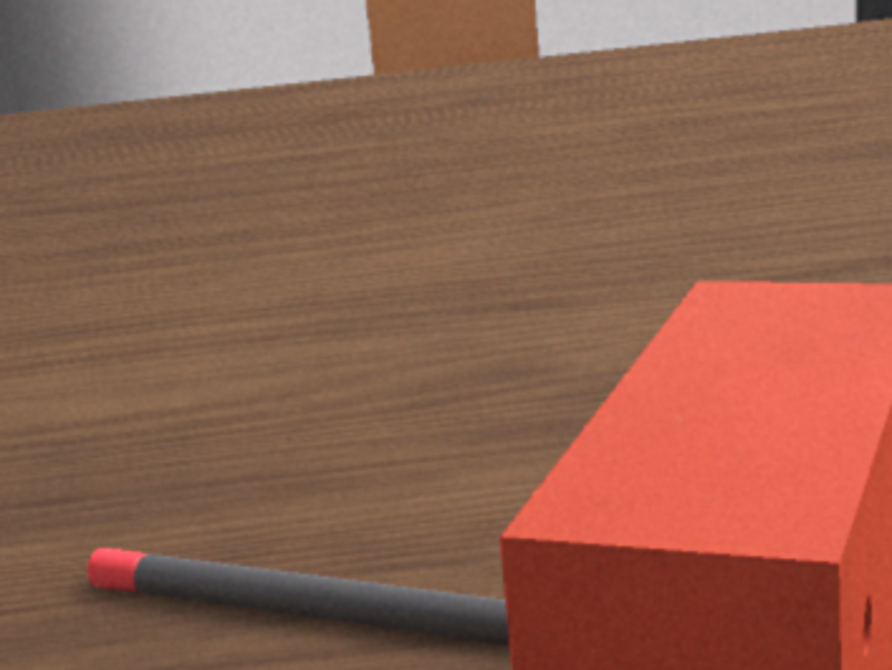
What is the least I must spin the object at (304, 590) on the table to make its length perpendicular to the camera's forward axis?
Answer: 25°.
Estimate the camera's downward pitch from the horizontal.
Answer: 18°.
